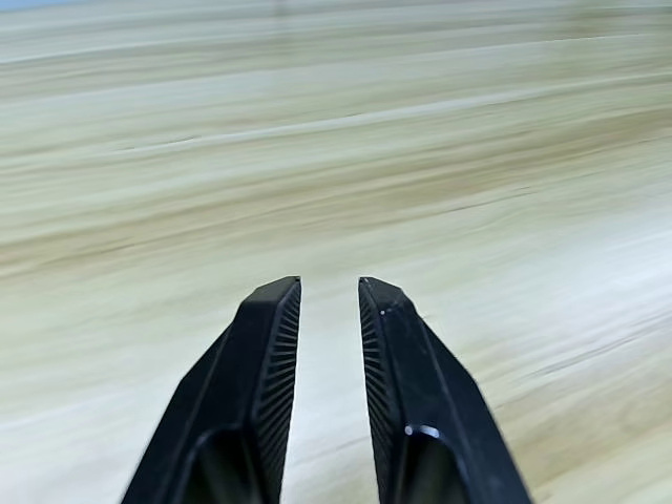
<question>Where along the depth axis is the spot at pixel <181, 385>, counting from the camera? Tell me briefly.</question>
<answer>The spot at pixel <181, 385> appears at a camera distance of 0.062 m.</answer>
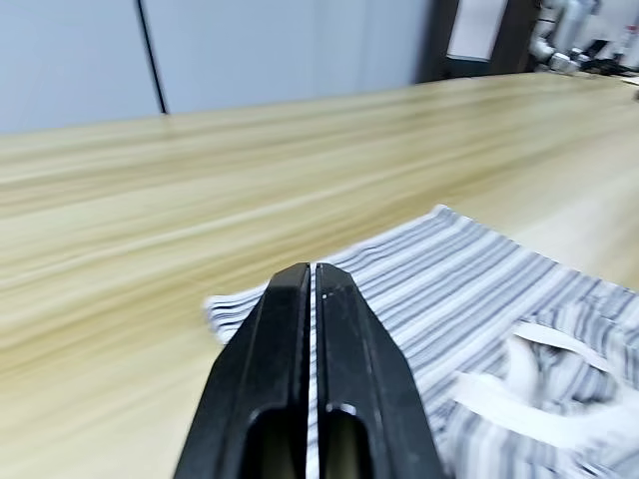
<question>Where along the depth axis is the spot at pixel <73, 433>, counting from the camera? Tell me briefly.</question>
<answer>The spot at pixel <73, 433> appears at a camera distance of 0.175 m.</answer>
